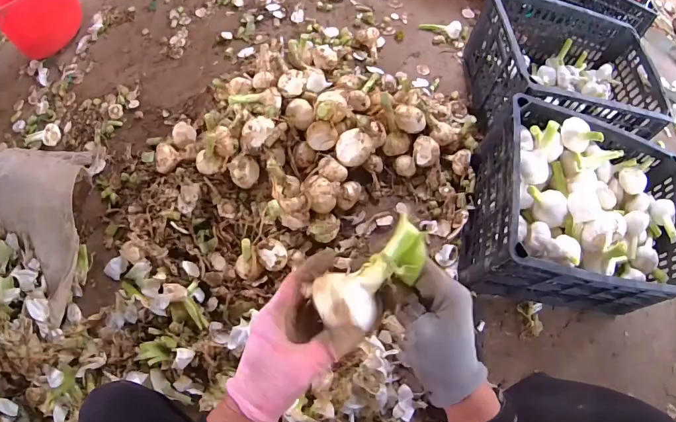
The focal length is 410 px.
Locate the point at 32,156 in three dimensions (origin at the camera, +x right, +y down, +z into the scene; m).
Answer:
(-0.686, -0.109, 0.718)

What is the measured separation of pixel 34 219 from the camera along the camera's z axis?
2.200 feet

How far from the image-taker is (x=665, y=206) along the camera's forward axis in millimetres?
596

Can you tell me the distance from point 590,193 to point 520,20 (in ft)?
1.62

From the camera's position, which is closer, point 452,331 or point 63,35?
point 452,331

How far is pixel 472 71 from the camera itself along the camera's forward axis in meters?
0.92

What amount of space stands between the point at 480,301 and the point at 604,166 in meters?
0.37

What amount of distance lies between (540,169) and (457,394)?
1.445ft

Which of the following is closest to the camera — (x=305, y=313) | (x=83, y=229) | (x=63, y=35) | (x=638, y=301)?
(x=305, y=313)

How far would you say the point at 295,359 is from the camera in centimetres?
28.9

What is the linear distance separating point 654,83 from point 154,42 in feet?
4.23

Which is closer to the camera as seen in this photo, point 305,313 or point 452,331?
point 452,331

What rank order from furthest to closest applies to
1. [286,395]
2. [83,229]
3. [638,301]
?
[83,229] → [638,301] → [286,395]

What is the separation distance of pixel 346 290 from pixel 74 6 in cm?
109.6

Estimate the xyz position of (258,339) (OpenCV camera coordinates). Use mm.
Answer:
(-61, 100, 301)

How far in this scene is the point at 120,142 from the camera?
828mm

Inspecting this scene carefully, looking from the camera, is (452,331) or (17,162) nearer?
(452,331)

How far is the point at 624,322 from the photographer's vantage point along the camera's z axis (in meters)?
0.75

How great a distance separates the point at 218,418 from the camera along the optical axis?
0.28m

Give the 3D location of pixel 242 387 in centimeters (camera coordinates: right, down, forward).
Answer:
(-7.1, 13.6, 28.5)

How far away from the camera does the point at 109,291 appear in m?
0.71

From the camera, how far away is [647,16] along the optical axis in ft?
2.95

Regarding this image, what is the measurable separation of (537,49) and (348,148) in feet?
2.01
